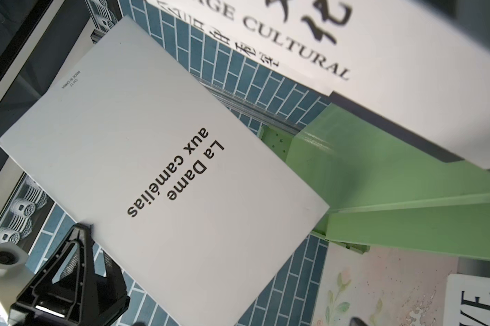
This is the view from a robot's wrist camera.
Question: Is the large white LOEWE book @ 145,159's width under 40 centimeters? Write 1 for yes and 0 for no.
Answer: 1

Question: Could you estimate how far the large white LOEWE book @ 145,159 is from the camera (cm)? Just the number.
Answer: 22

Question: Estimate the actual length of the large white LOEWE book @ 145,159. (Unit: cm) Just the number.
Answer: 26

